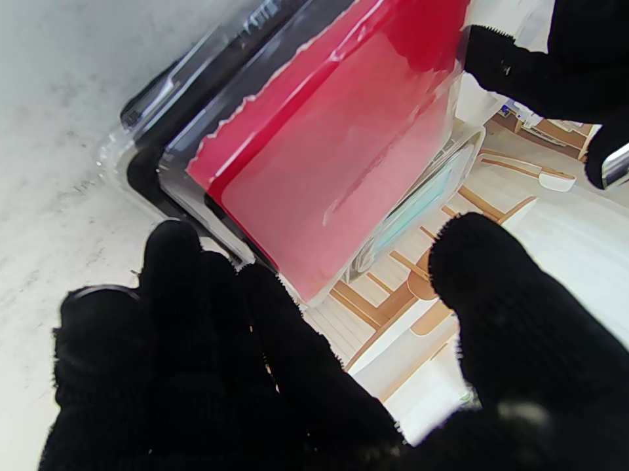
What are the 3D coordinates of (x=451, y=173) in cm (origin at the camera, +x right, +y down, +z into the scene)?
(12.0, -5.5, 32.6)

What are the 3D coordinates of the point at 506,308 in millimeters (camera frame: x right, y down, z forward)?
(34, 13, 65)

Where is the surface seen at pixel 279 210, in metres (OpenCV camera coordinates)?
(-0.013, -0.009, 0.135)

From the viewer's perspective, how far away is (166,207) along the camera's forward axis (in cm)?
12.2

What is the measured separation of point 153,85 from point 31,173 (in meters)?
0.053

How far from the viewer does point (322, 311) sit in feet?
1.739

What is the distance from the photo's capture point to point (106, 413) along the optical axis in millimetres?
63

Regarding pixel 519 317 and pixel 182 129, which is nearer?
pixel 519 317

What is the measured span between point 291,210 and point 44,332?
145 millimetres

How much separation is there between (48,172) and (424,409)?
474 millimetres

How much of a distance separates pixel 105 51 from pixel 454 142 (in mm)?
246

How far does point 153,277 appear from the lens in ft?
0.294

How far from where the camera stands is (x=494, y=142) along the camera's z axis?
0.670 metres

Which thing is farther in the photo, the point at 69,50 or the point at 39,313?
the point at 39,313

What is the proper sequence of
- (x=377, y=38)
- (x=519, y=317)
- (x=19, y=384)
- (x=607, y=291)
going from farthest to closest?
1. (x=607, y=291)
2. (x=19, y=384)
3. (x=377, y=38)
4. (x=519, y=317)

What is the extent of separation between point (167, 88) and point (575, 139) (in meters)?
0.751

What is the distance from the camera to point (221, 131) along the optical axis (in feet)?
0.361

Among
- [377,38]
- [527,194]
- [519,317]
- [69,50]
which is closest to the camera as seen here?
[519,317]

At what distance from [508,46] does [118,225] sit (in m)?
0.213

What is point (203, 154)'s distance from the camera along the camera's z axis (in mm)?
109

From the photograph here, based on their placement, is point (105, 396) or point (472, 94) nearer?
point (105, 396)

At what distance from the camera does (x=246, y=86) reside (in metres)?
0.113

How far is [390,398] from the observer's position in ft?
1.542
